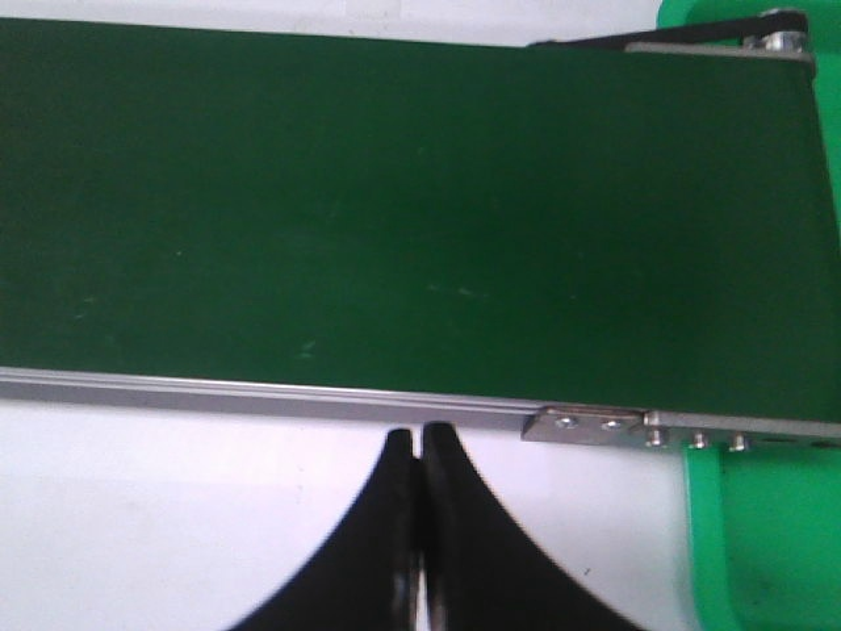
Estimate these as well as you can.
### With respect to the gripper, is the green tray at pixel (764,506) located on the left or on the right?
right

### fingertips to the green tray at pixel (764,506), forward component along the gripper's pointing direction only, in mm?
131 mm

